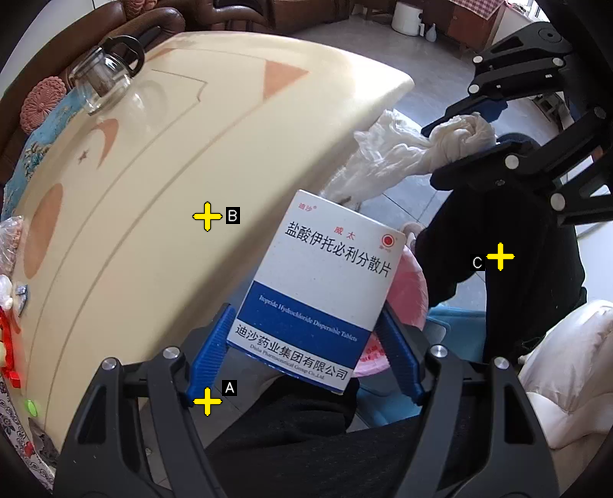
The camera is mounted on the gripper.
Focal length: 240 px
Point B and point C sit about 15.4 inches from each other.
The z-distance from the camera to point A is 21.4 inches.
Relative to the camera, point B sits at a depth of 8.2 inches.
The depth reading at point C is 10.5 inches.
